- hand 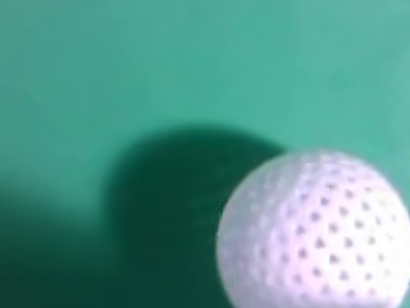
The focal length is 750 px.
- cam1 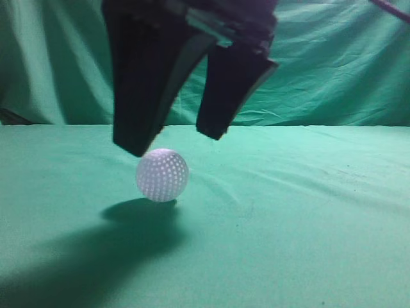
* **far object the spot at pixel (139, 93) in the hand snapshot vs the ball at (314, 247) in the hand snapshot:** spot at pixel (139, 93) in the hand snapshot
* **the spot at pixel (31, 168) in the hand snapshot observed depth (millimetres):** 194
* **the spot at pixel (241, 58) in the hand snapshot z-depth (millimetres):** 192
